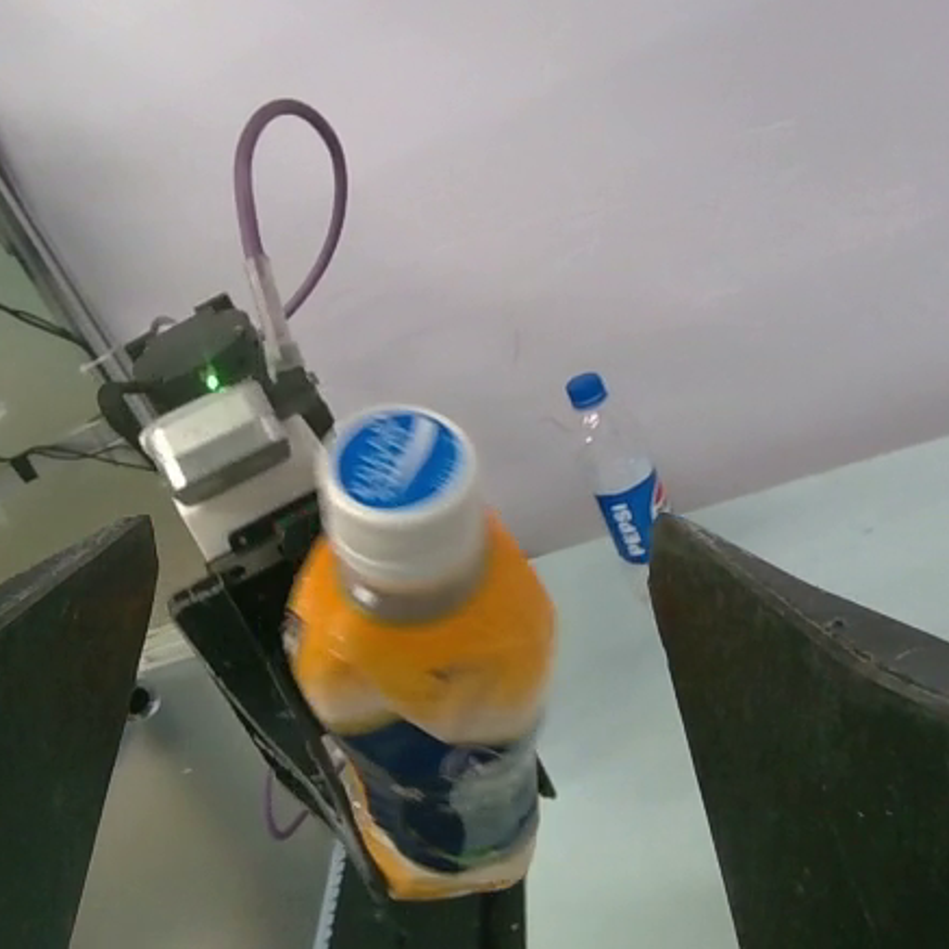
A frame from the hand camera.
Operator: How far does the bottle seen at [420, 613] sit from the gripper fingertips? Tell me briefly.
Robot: Approximately 3.7 cm.
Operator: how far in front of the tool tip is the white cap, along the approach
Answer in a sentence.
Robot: That'd be 1.0 cm.
